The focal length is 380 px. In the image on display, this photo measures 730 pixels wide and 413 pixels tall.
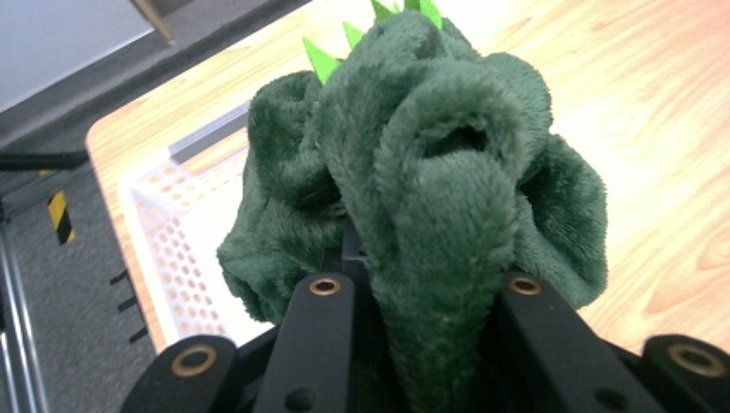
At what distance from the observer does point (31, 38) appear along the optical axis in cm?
110.7

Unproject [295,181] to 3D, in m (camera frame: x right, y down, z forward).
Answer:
(-0.019, -0.007, 0.103)

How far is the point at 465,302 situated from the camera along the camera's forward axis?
0.07 meters

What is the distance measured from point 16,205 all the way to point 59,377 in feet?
1.86

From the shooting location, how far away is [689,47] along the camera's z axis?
0.36 m

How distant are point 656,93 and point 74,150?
1480 millimetres

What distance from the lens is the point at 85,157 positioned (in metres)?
1.14

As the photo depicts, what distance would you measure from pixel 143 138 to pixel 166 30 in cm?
111.9

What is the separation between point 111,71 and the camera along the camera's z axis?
127.2 centimetres

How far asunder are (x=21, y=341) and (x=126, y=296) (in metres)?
0.28

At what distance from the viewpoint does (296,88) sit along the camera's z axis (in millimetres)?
125

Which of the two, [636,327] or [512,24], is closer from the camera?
[636,327]

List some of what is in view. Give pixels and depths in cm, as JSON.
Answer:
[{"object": "basket", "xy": [173, 224], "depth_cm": 33.7}, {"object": "toy", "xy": [431, 172], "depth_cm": 6.4}]

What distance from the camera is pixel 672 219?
30.4cm

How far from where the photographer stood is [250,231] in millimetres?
125

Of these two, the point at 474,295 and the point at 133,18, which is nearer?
the point at 474,295

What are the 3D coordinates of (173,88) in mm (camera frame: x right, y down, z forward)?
(-224, -138, 432)

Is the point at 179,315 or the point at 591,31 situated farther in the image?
the point at 591,31
